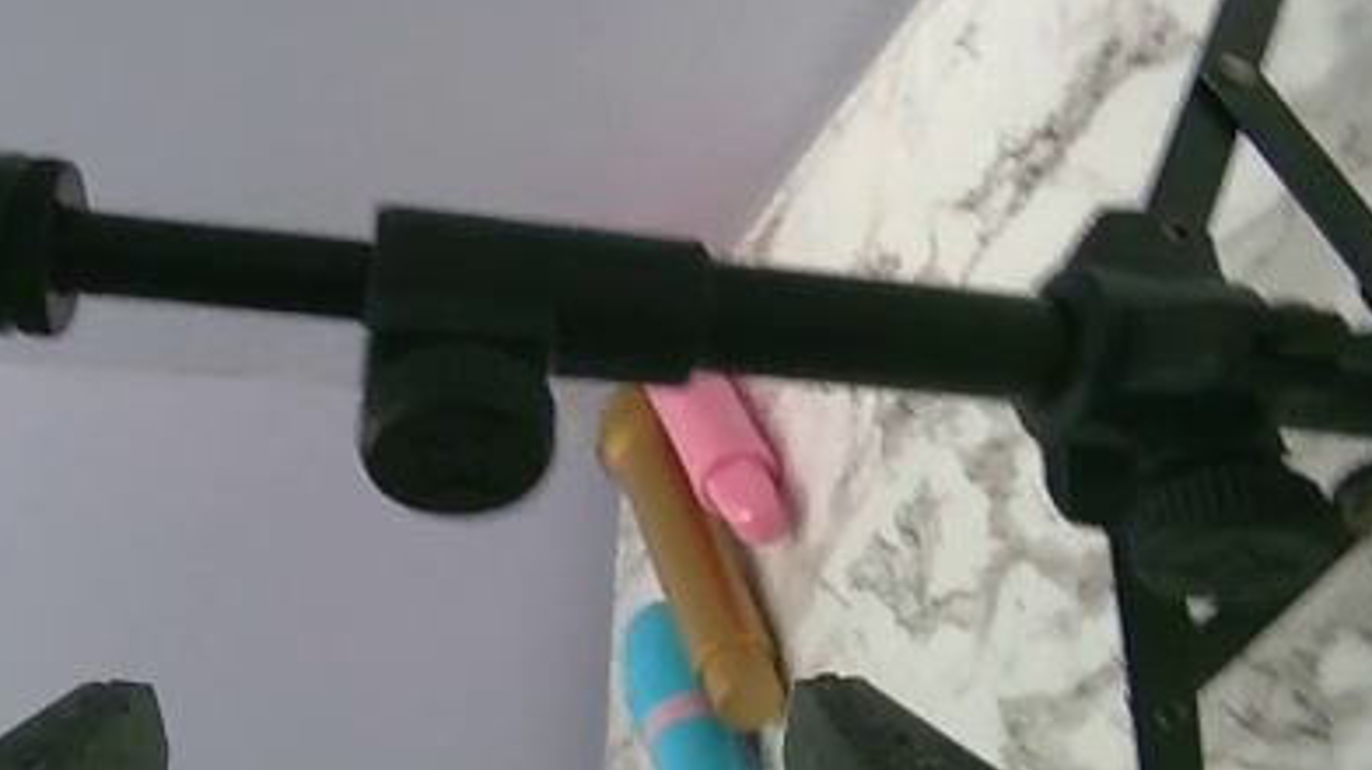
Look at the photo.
Which way should a virtual pan shift the view, left or right, so that the round knob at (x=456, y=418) drifts toward the edge?
right
Someone named the side of the gold cylinder at (x=698, y=565) that the round knob is on and got it wrong. Which side did they name, right or left?
right
Would the camera flash's light be weaker by the time it reached the gold cylinder at (x=698, y=565) than at the round knob?
yes
If a loop walks image rows from top to bottom, which of the round knob or the gold cylinder at (x=698, y=565) does it hit first?
the round knob
Pulled directly away from the camera, would the gold cylinder at (x=698, y=565) lead the way ahead of the round knob?
yes
